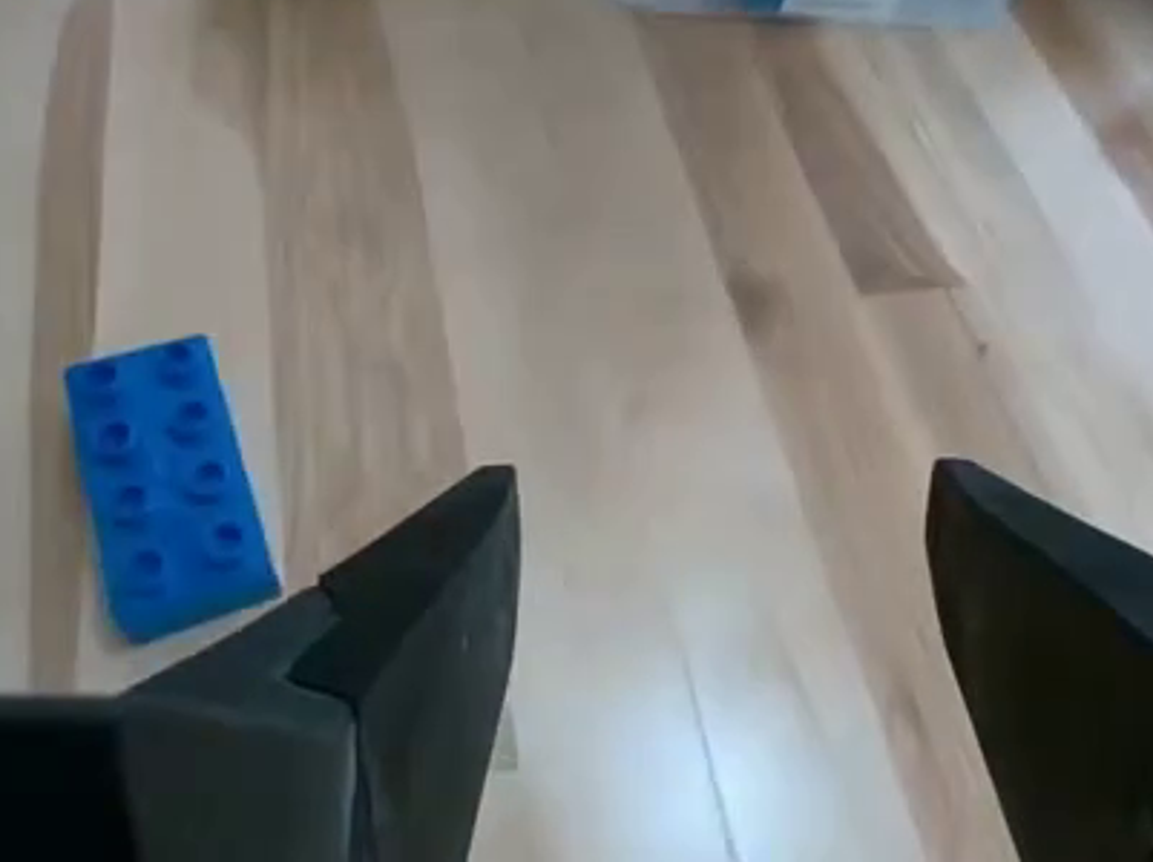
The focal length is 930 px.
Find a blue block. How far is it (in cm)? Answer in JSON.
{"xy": [179, 533], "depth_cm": 20.0}
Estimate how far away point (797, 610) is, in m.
0.24
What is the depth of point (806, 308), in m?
0.29
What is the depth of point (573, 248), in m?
0.29
